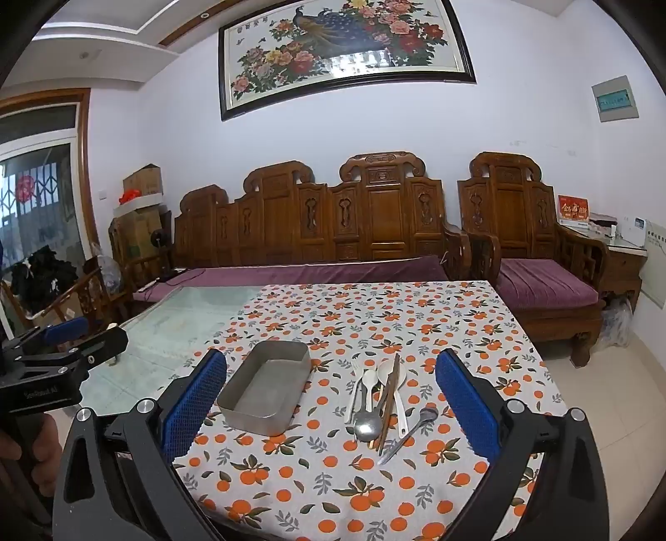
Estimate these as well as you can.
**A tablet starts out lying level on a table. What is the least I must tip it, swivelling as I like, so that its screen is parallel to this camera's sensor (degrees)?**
71

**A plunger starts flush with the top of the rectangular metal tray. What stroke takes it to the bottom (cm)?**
4.8

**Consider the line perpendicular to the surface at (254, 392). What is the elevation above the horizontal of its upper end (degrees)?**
89

